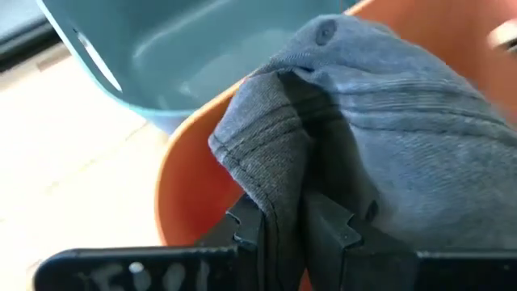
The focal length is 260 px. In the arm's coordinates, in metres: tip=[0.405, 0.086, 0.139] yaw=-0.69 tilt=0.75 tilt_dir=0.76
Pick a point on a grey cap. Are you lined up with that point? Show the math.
Grey cap: at (275, 162)
Going straight down, the gripper lands at: (284, 193)
Error right in the picture: about -0.008 m
Error up in the picture: about 0.005 m
Picture right, in the arm's axes = (cos(yaw), sin(yaw)) = (cos(-0.69), sin(-0.69)) = (0.771, -0.637)
Picture up, in the arm's axes = (-sin(yaw), cos(yaw)) = (0.637, 0.771)
Move = error right * picture right + error up * picture up = -0.008 * (0.771, -0.637) + 0.005 * (0.637, 0.771) = (-0.003, 0.009) m
Goal = tip + move = (0.405, 0.086) + (-0.003, 0.009) = (0.402, 0.095) m
Length of the move = sqrt((-0.003)^2 + 0.009^2) = 0.009 m
Lined up (within 0.02 m)? 0.009 < 0.02, so yes
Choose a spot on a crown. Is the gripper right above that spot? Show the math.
Crown: at (420, 89)
Going straight down, the gripper lands at: (284, 193)
Error right in the picture: about 0.039 m
Error up in the picture: about 0.027 m
Picture right, in the arm's axes = (cos(yaw), sin(yaw)) = (cos(-0.69), sin(-0.69)) = (0.771, -0.637)
Picture up, in the arm's axes = (-sin(yaw), cos(yaw)) = (0.637, 0.771)
Move = error right * picture right + error up * picture up = 0.039 * (0.771, -0.637) + 0.027 * (0.637, 0.771) = (0.047, -0.004) m
Goal = tip + move = (0.405, 0.086) + (0.047, -0.004) = (0.452, 0.082) m
Length of the move = sqrt(0.047^2 + (-0.004)^2) = 0.047 m
Lined up (within 0.02 m)? 0.047 >= 0.02, so no
